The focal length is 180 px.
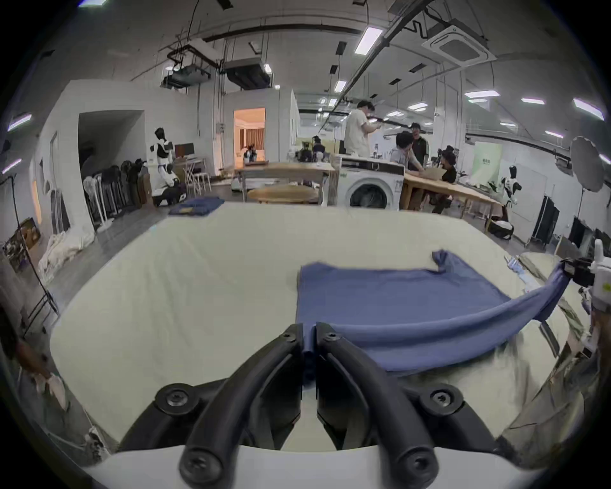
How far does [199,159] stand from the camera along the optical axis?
163.38 inches

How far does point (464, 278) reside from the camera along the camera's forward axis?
0.435 metres

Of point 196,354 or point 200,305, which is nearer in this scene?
point 196,354

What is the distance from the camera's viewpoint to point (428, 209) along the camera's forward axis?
213.7 centimetres

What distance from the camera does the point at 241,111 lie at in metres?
4.883

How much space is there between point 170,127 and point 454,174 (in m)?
6.407

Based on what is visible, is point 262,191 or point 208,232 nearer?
point 208,232

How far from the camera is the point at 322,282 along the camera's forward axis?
432 mm

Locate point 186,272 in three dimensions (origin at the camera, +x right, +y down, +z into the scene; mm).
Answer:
(-331, 76, 429)

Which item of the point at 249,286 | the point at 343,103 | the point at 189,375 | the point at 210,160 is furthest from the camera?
the point at 343,103

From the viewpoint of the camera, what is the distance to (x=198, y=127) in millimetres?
4308

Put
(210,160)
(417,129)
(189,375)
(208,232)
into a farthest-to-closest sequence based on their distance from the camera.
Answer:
(210,160)
(417,129)
(208,232)
(189,375)

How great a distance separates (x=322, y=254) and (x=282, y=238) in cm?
16.1

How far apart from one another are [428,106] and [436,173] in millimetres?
6687

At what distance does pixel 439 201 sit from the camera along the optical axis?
2.126m

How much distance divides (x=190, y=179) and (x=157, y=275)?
420.7 centimetres

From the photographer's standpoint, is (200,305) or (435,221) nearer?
(200,305)

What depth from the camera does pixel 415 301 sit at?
1.233 feet

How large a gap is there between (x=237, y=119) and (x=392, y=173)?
6.398 m

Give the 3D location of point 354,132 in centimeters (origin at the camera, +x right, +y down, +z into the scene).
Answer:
(64.8, -151.3, 208.0)

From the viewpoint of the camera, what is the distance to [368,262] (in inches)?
20.75

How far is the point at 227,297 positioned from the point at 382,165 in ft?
4.840

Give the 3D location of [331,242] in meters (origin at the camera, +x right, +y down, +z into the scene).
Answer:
(0.092, -0.010, 0.634)
